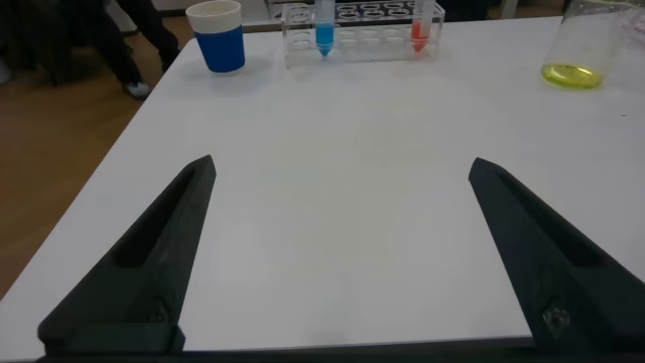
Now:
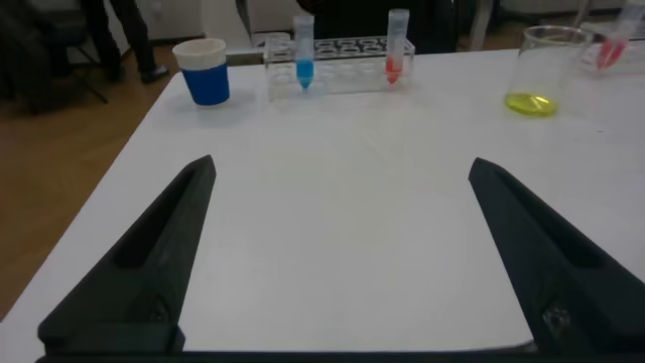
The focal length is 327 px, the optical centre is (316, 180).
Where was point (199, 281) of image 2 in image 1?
[209, 253]
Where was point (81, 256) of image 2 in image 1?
[91, 223]
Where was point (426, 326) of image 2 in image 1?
[449, 309]
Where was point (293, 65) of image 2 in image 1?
[313, 30]
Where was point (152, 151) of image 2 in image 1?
[164, 119]
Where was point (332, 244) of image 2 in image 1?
[349, 219]
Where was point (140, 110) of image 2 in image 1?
[157, 81]
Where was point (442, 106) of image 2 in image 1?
[472, 77]
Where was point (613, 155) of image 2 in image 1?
out of view
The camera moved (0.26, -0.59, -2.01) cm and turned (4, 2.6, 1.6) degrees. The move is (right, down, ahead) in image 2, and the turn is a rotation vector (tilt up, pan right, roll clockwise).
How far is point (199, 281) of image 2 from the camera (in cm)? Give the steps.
In image 1: (209, 253)
Lens distortion: small
Without the rotation = (209, 253) rotated by (-4, -2.6, -1.6) degrees = (193, 282)
Parallax in x = 193 - 199 = -6 px, too small to triangulate
Depth ≈ 28.0 cm
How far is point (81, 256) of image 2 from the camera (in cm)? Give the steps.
In image 1: (91, 223)
Lens distortion: small
Without the rotation = (91, 223) rotated by (-4, -2.6, -1.6) degrees = (67, 255)
Parallax in x = 67 - 81 = -14 px
Pixels from centre = 67 - 316 = -249 px
Depth = (focal length * move right - pixels from centre * move ahead) / parallax = (327 * 0.26 - (-249) * (-2.01)) / (-14) = (85.02 - 500.49) / (-14) = -415.47 / (-14) = 29.7 cm
